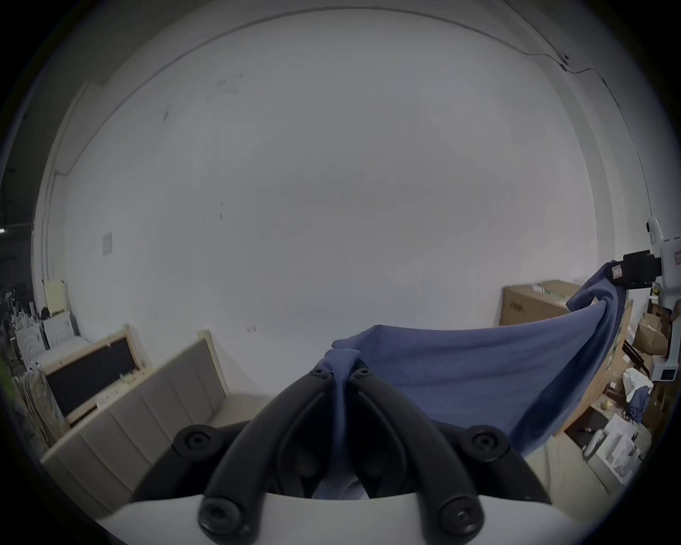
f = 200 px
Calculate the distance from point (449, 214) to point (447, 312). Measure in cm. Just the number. 44.5
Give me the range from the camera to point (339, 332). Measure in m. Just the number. 0.859
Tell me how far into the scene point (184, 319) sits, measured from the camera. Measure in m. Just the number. 0.886
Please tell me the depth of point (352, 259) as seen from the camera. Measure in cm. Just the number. 82.0
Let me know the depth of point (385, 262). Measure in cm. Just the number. 81.7
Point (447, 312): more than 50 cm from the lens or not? yes
